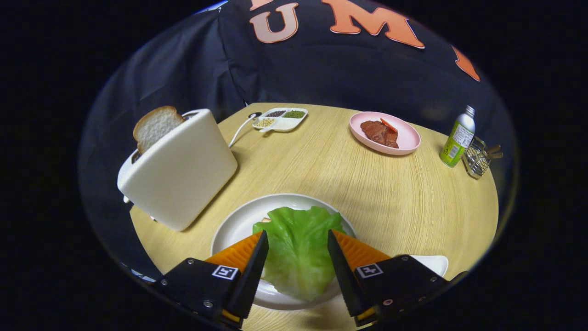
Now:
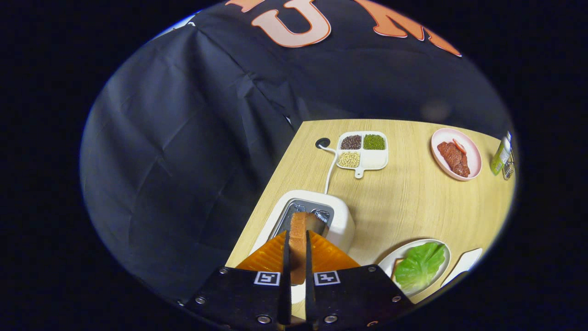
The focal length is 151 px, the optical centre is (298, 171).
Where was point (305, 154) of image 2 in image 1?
[237, 120]
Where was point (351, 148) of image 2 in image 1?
[272, 116]
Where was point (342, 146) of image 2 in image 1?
[267, 115]
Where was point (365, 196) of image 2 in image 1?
[261, 150]
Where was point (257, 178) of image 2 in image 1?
hidden
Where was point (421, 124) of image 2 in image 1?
[352, 111]
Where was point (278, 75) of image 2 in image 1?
[251, 64]
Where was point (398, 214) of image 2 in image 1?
[286, 167]
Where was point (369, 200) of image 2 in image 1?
[263, 153]
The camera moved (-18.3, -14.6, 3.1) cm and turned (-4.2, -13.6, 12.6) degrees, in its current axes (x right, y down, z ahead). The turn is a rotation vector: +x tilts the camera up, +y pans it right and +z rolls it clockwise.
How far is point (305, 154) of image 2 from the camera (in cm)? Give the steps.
In image 1: (237, 120)
Lens distortion: too large to triangulate
Depth by eye ≈ 52.0 cm
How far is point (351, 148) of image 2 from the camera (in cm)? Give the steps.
In image 1: (272, 116)
Lens distortion: too large to triangulate
Depth by eye ≈ 42.7 cm
